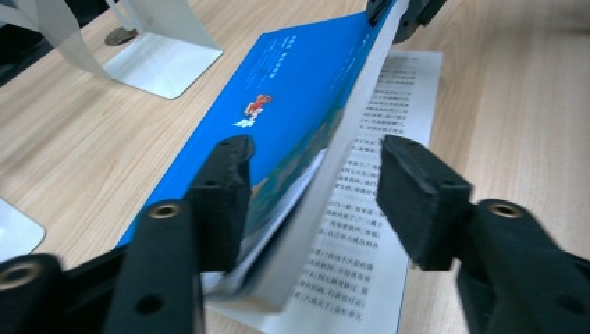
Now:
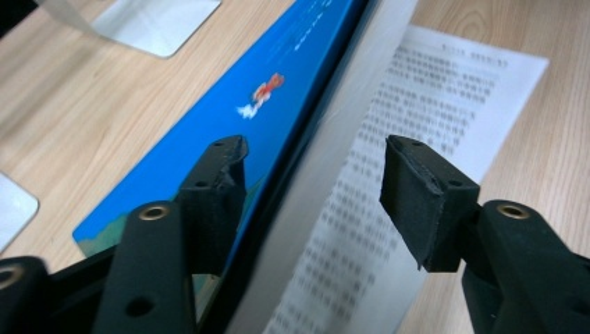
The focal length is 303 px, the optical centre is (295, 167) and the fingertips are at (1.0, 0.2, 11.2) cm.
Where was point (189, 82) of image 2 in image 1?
[194, 121]
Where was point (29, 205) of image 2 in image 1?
[35, 233]
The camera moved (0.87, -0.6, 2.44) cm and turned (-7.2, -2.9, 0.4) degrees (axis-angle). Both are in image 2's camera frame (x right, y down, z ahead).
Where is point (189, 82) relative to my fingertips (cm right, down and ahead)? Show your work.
Match in image 1: (194, 121)
Lens distortion: small
Corrected for the turn = (194, 121) rotated by (7.2, 2.9, -0.4) degrees = (208, 83)
Parallax in x = 208 - 189 = 19 px
Pixels from centre = 208 - 295 = -87 px
Depth = (focal length * move right - pixels from centre * move ahead) / parallax = (303 * 0.87 - (-87) * 2.44) / 19 = (263.61 - (-212.28)) / 19 = 475.89 / 19 = 25.0 cm
Right of the camera = (x - centre x) * depth / focal length = (189 - 295) * 25.0 / 303 = -8.7 cm
Down from the camera = (y - centre y) * depth / focal length = (82 - 167) * 25.0 / 303 = -7.0 cm
Offset = (right, down, depth) - fingertips = (-8.7, -7.0, 25.0) - (1.0, 0.2, 11.2) = (-9.7, -7.2, 13.8) cm
Between the fingers? no
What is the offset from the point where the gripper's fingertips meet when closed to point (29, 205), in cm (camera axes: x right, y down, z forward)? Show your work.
Match in image 1: (35, 233)
Lens distortion: small
Corrected for the turn = (35, 233) rotated by (7.2, 2.9, -0.4) degrees = (65, 194)
Parallax in x = 65 - 29 = 36 px
Pixels from centre = 65 - 295 = -230 px
Depth = (focal length * move right - pixels from centre * move ahead) / parallax = (303 * 0.87 - (-230) * 2.44) / 36 = (263.61 - (-561.2)) / 36 = 824.81 / 36 = 22.9 cm
Right of the camera ≈ -20.3 cm
Down from the camera ≈ 2.9 cm
Offset = (right, down, depth) - fingertips = (-20.3, 2.9, 22.9) - (1.0, 0.2, 11.2) = (-21.3, 2.7, 11.7) cm
Between the fingers? no
